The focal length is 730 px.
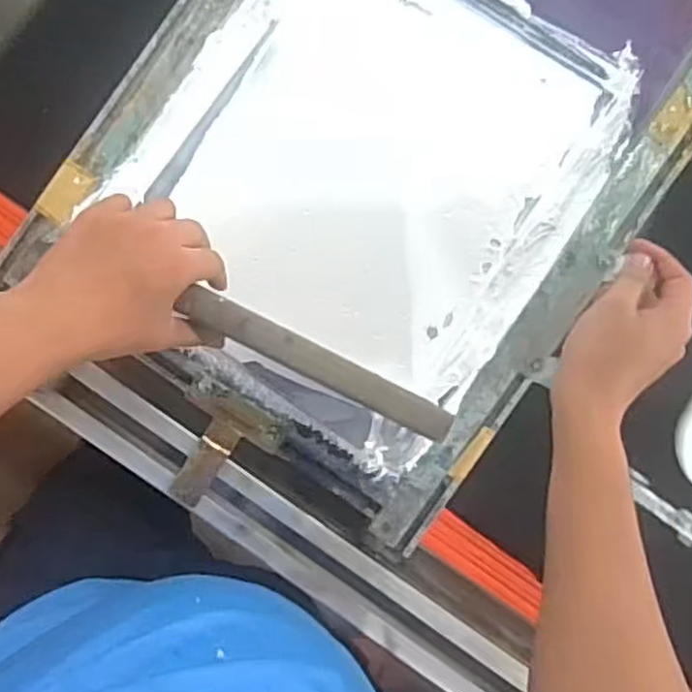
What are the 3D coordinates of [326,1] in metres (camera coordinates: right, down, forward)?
(-0.018, -0.279, 0.572)

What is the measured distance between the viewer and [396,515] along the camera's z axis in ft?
1.93

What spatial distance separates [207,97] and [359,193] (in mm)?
145

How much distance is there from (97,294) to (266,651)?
0.705ft

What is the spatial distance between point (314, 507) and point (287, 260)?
0.20 meters

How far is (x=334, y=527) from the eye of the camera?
0.59 metres

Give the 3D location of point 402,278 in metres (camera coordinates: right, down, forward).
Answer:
(0.044, -0.057, 0.601)

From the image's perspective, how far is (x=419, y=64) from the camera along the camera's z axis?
58.4cm

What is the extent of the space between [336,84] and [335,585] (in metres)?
0.40

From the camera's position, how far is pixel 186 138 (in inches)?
22.61

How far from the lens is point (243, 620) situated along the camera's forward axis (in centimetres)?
41.8

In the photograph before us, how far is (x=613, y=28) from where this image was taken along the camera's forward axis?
1.966 feet

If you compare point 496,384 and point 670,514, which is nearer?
point 496,384

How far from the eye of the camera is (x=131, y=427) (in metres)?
0.56

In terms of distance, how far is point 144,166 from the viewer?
564 millimetres

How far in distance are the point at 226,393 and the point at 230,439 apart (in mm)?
36

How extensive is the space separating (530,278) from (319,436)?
20.8 cm

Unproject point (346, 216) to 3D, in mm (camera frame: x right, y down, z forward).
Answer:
(-2, -109, 605)

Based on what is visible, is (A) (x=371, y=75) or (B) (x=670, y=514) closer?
(A) (x=371, y=75)

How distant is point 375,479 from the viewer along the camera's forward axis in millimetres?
585
